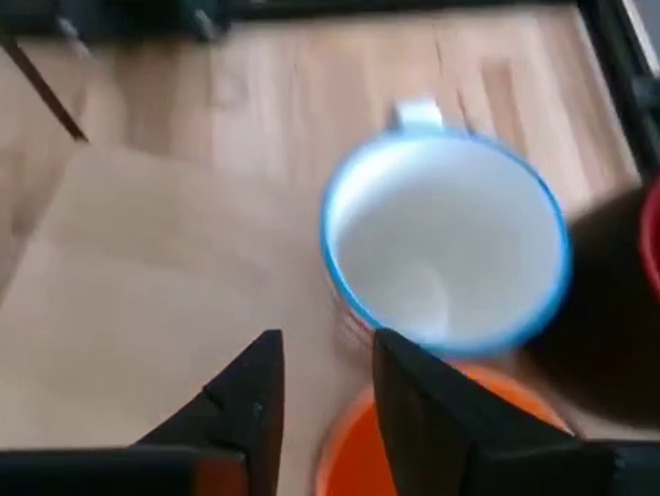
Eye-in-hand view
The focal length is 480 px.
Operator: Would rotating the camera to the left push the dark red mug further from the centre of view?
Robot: Yes
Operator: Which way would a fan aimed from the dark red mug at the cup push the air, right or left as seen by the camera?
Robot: Left
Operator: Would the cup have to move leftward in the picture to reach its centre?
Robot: Yes
